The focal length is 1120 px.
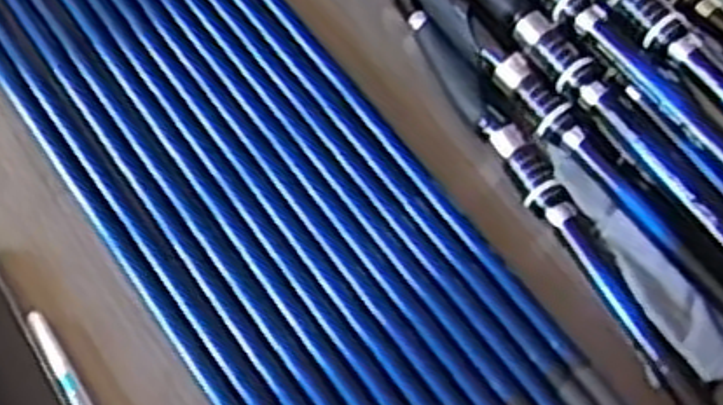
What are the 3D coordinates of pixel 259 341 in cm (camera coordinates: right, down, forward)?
(-6.0, 8.2, 65.6)

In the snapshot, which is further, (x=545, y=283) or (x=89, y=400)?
(x=545, y=283)

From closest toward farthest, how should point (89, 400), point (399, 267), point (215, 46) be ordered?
point (89, 400) → point (399, 267) → point (215, 46)

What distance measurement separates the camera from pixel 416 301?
682 mm

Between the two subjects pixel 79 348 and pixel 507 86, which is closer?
pixel 79 348

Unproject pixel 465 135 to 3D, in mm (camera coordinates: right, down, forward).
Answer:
(70, -45, 750)

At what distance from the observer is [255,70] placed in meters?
0.76

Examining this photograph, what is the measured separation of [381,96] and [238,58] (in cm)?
10.2

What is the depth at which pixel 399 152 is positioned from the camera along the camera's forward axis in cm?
73.2

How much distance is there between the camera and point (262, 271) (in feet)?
2.23

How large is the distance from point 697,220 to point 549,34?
0.498ft

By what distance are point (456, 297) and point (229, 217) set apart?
15.0cm

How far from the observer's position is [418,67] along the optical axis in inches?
30.46

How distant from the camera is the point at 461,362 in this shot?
0.66m

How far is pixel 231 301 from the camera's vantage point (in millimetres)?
666

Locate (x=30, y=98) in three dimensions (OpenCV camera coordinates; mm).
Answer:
(-217, -68, 728)

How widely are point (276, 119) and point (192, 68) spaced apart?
0.07 meters

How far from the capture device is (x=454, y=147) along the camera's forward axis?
2.466 feet

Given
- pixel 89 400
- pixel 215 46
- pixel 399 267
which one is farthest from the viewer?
pixel 215 46

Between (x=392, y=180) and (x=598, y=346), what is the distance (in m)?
0.17

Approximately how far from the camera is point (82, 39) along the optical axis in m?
0.76

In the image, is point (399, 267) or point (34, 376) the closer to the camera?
point (34, 376)

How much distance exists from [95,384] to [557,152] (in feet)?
1.05
